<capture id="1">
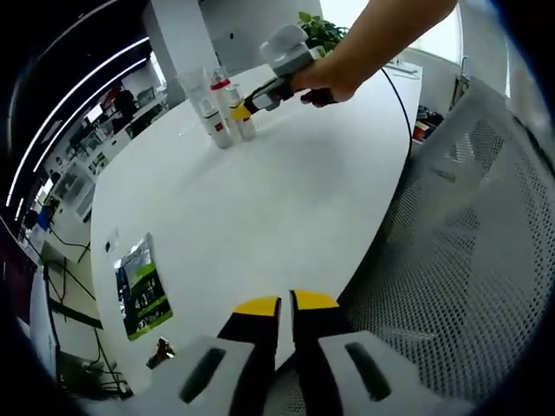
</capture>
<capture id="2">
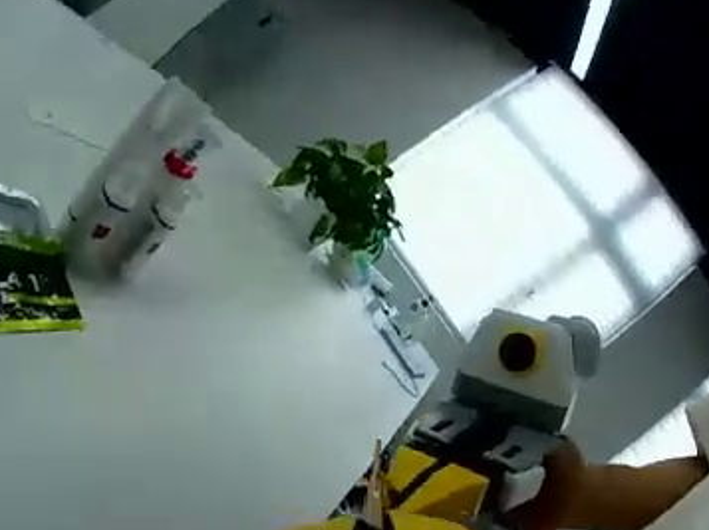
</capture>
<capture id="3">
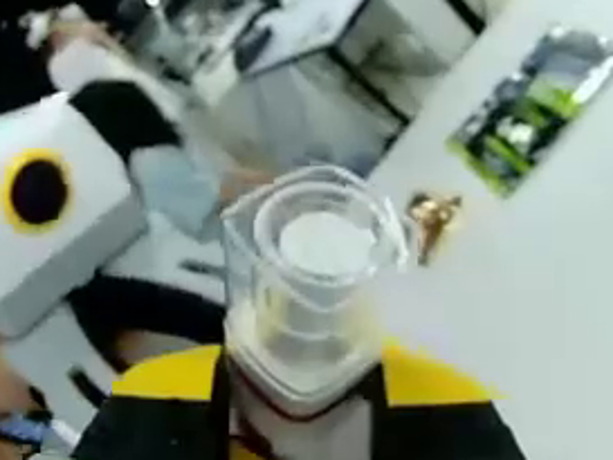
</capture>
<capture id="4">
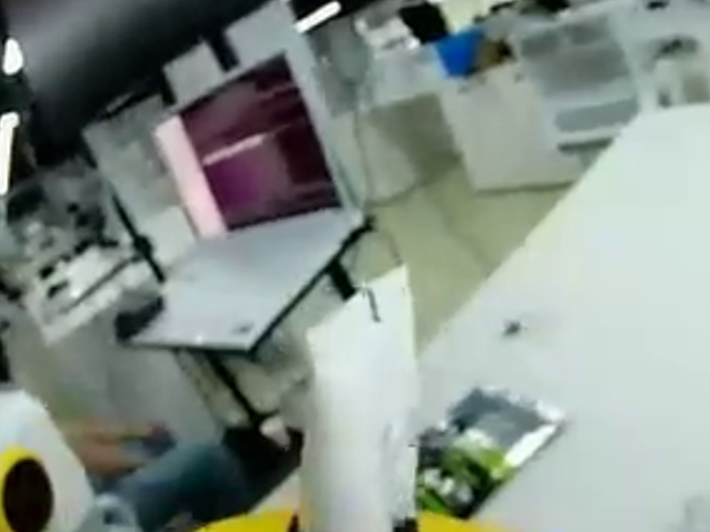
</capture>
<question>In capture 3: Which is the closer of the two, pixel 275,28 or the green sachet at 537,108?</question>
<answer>green sachet at 537,108</answer>
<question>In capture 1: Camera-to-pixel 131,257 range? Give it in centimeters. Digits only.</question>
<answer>23.4</answer>
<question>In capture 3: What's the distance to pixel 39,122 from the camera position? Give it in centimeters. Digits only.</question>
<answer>13.7</answer>
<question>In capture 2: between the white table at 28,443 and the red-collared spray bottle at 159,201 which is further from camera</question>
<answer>red-collared spray bottle</answer>
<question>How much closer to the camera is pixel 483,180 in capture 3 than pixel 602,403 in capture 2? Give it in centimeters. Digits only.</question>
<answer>186.0</answer>
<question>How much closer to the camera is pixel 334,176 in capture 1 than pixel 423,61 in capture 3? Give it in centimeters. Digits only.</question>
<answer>166.4</answer>
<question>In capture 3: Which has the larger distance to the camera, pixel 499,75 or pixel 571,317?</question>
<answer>pixel 499,75</answer>
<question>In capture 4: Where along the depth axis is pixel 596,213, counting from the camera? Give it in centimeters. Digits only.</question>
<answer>69.7</answer>
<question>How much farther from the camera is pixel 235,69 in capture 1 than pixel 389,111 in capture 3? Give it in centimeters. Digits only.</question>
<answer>93.7</answer>
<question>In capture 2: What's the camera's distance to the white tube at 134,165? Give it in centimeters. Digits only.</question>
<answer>30.8</answer>
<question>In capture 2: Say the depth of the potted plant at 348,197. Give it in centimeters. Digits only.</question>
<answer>115.6</answer>
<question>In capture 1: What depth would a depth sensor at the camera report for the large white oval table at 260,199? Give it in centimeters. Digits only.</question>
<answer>25.5</answer>
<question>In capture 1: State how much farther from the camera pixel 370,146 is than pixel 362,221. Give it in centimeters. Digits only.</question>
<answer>7.9</answer>
